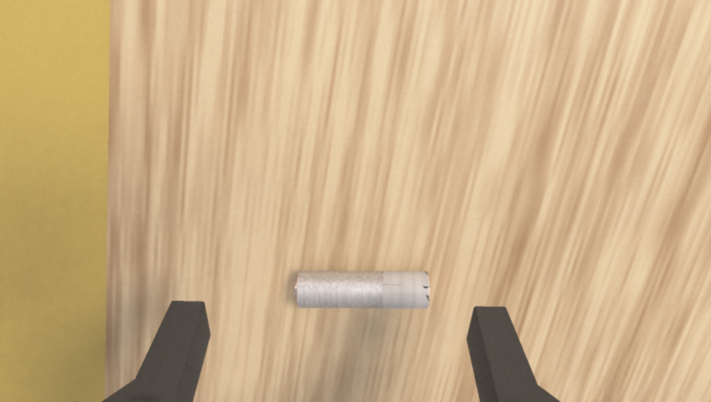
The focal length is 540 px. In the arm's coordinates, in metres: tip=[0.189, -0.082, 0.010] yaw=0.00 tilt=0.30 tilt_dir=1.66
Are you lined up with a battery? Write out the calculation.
Battery: pixel (362, 289)
Spot straight below the gripper: (346, 238)
Gap right in the picture ≈ 0.007 m
Gap up in the picture ≈ -0.014 m
Picture right, in the arm's axes = (cos(yaw), sin(yaw)) = (cos(0.00), sin(0.00)) = (1.000, 0.000)
Picture up, in the arm's axes = (-sin(yaw), cos(yaw)) = (0.000, 1.000)
Move = gap right × picture right + gap up × picture up = 0.007 × (1.000, 0.000) + (-0.014) × (0.000, 1.000) = (0.007, -0.014) m
Goal = tip + move = (0.189, -0.082) + (0.007, -0.014) = (0.196, -0.096) m
Distance to move = √(0.007² + (-0.014)²) = 0.016 m
Lined up (within 0.02 m)? 0.016 < 0.02, so yes
